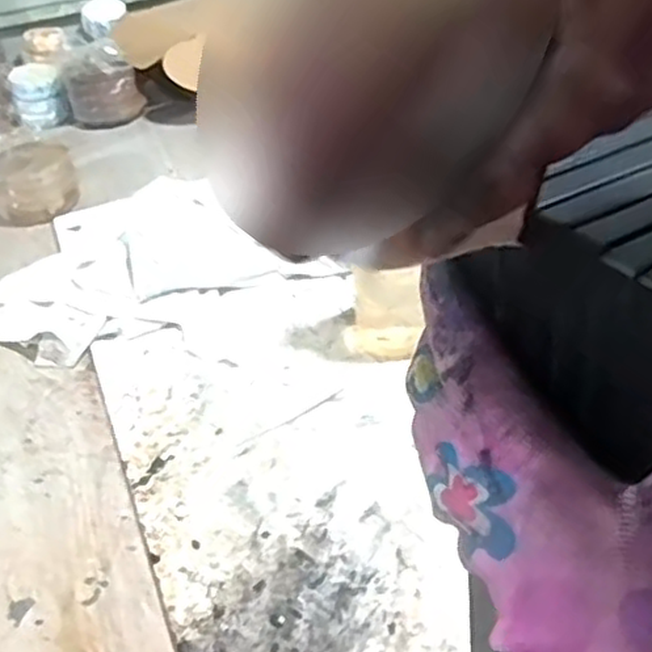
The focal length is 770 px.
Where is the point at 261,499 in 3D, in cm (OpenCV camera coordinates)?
(-4.8, 13.0, 58.5)

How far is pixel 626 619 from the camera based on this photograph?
198 mm

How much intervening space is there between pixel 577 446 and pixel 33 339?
62.1 cm

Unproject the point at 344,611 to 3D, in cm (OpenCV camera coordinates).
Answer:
(1.2, 18.6, 50.6)

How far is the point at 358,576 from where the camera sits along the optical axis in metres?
0.527

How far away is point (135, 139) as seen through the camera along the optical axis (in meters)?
1.074

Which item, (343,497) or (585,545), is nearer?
(585,545)

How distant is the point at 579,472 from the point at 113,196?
84.7 centimetres

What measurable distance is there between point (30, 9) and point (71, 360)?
2.684ft

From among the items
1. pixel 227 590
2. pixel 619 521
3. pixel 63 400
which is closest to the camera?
pixel 619 521

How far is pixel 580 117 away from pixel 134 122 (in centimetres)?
104.1

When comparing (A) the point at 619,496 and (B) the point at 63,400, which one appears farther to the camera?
(B) the point at 63,400

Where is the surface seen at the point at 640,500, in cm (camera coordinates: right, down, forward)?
(8.3, 4.6, 20.4)

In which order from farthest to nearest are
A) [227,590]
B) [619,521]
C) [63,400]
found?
1. [63,400]
2. [227,590]
3. [619,521]

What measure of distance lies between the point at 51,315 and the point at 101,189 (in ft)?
0.946

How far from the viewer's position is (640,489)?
20.5 centimetres

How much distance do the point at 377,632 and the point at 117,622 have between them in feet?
0.562

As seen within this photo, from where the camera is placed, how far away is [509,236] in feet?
0.682

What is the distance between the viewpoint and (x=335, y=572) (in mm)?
530

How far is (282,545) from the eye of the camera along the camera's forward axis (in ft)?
1.804

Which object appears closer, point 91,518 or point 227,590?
point 227,590

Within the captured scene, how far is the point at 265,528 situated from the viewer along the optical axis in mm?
563

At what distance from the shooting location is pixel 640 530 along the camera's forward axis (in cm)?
20.0
